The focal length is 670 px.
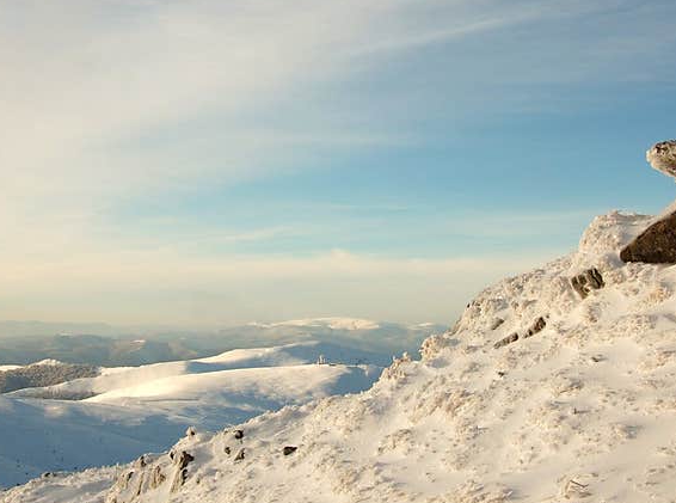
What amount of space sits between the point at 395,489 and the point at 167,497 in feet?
35.7

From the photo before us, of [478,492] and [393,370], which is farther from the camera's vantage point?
[393,370]

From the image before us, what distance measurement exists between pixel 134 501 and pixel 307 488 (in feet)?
31.6

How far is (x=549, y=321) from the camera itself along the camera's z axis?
20.3 metres

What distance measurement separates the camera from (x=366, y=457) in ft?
58.8

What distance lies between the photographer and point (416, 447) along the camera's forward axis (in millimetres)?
17008

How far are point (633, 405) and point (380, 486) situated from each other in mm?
5826

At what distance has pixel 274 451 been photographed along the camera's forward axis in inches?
871

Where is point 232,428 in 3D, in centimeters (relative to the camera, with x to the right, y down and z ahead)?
(-409, 683, 2615)

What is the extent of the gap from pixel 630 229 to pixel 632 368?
7.38m

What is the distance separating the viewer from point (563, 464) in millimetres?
13332

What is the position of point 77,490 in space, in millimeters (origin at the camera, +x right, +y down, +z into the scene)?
(-12184, 11139, 31705)

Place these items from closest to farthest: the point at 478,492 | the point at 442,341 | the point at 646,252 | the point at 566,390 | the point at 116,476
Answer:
1. the point at 478,492
2. the point at 566,390
3. the point at 646,252
4. the point at 442,341
5. the point at 116,476

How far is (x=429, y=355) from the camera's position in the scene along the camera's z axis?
23.9 meters

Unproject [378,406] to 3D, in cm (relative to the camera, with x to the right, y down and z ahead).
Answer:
(123, 476, 2071)

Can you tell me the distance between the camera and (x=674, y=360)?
14.9 m

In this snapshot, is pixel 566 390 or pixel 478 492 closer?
pixel 478 492

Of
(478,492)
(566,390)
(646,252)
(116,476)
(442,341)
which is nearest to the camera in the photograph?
(478,492)

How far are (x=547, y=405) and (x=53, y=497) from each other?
2471cm

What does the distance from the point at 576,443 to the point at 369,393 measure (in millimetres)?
9532

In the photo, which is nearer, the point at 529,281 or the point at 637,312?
the point at 637,312

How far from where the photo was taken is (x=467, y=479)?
14303 mm

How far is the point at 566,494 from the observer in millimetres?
11985
